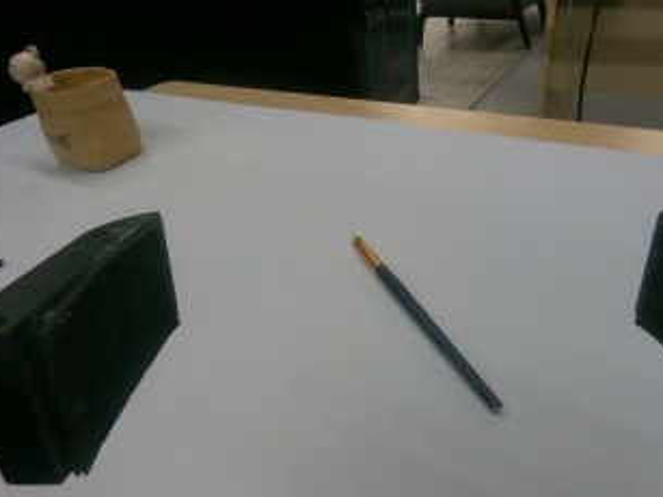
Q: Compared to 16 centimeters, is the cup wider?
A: nope
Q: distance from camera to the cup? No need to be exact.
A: approx. 41 centimeters
